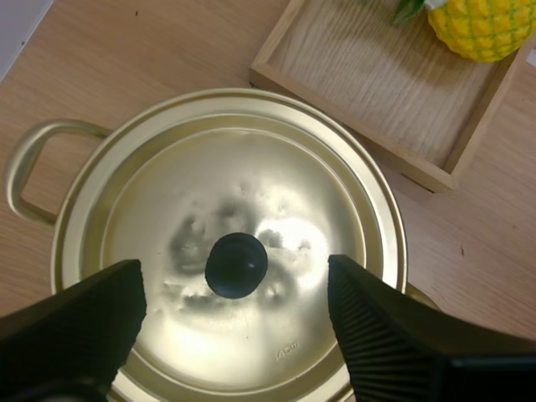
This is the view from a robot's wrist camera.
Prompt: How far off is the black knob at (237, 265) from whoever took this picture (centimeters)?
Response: 14.2cm

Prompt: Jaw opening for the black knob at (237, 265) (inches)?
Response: 1.0in

